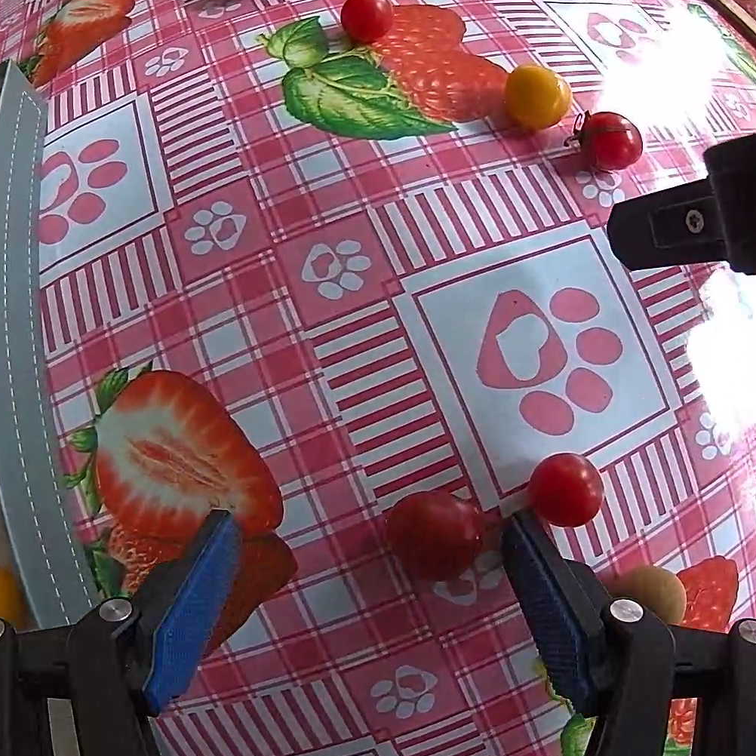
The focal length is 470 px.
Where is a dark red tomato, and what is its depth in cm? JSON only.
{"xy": [434, 533], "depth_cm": 10.7}
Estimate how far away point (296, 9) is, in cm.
14.8
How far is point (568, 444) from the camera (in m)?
0.127
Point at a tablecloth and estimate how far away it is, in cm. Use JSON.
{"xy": [517, 256], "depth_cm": 13.4}
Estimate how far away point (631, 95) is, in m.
0.146
